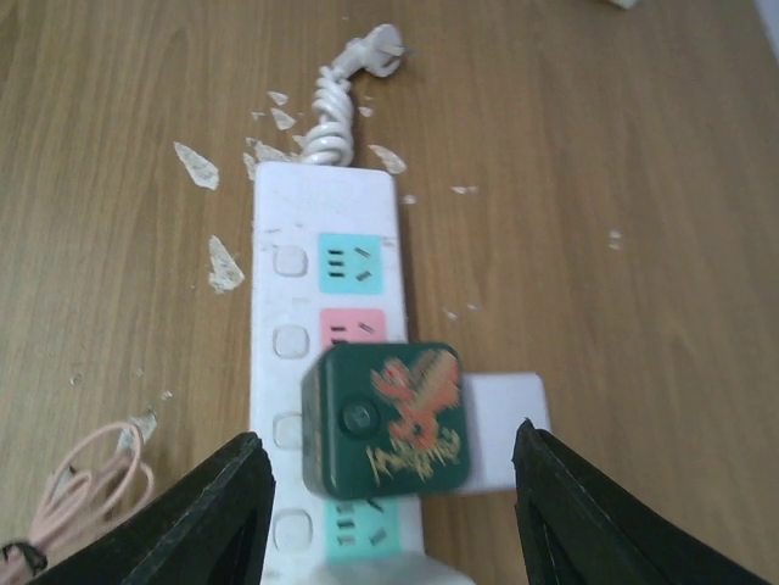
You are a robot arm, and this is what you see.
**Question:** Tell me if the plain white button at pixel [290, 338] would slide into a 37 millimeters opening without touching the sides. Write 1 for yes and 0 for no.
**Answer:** 1

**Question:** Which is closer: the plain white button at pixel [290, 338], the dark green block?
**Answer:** The dark green block

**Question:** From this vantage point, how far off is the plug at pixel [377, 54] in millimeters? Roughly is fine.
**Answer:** 322 millimeters

